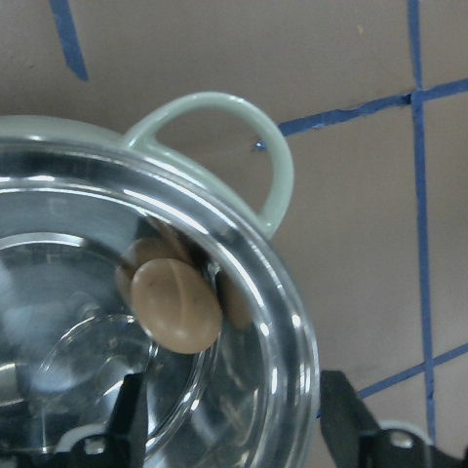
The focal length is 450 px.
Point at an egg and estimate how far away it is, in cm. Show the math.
Position in the image: (176, 307)
Edge pixels: (145, 263), (205, 348)
Apparent span = √((205 - 145)² + (348 - 263)²) = 104 px
Actual span ≈ 5.8 cm
Distance from the camera = focal length × actual span / apparent span = 450 × 5.8 / 104 = 25.1 cm
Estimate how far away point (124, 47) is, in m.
0.274
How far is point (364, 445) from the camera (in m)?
0.114
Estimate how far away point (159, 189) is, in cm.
17.6
